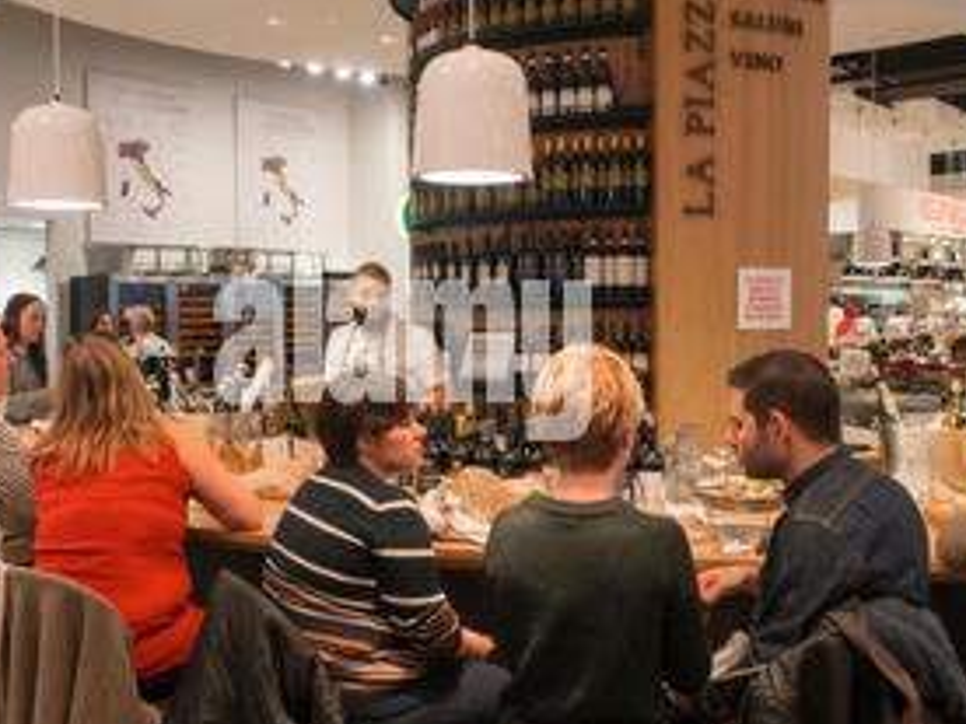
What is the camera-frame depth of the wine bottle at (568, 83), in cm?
503.7
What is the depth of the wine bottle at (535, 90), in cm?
509.8
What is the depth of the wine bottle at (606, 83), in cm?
497.3
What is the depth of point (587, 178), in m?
5.074
